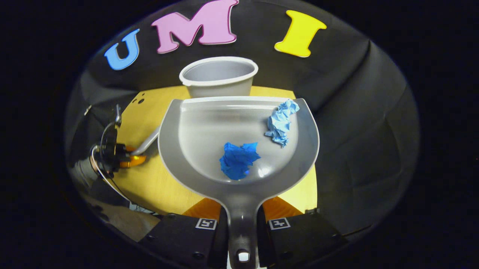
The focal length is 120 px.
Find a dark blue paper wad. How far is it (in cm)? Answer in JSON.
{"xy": [238, 159], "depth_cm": 15.2}
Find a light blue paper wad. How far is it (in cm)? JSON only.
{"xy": [281, 122], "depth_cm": 16.2}
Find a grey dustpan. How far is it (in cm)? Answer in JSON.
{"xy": [194, 123], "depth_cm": 17.2}
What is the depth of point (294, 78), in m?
0.422
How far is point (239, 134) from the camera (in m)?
0.168
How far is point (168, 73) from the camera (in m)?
0.415
